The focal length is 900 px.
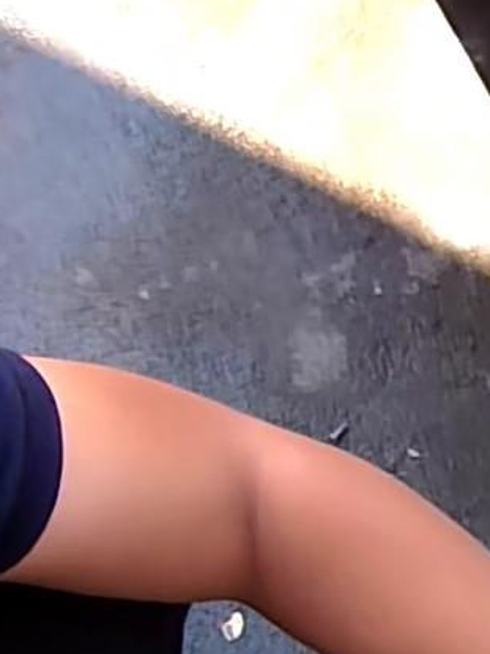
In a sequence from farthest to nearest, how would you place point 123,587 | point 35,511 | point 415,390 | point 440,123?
point 440,123, point 415,390, point 123,587, point 35,511

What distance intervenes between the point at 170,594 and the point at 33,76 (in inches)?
34.81

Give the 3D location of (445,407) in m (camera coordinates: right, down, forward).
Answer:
(0.209, 0.084, 0.939)

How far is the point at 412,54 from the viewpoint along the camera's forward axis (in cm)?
114.8

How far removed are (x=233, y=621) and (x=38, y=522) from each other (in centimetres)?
52.0

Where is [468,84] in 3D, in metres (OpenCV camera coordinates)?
(0.282, -0.306, 1.131)

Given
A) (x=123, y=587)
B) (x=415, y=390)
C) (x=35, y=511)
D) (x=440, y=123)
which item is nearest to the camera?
(x=35, y=511)

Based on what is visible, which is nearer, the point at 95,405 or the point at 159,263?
the point at 95,405

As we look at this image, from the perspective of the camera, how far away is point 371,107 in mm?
1101

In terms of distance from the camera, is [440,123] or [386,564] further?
[440,123]

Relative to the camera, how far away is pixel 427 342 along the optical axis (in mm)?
969

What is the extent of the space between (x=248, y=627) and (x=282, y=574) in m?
0.459

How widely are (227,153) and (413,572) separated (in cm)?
77.0

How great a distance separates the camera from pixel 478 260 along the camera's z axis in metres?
1.016

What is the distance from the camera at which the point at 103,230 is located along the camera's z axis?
3.340 feet

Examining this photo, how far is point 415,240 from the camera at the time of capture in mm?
1028

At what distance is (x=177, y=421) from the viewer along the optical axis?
38.8 centimetres

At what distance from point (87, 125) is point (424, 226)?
42.7 cm

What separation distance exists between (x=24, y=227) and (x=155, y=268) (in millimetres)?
162

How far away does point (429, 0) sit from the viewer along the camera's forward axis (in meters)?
1.200

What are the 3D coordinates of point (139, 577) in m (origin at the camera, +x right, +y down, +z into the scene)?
(-0.044, 0.105, 0.376)

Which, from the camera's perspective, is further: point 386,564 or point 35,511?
point 386,564

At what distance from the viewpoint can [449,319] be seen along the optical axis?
0.982 meters
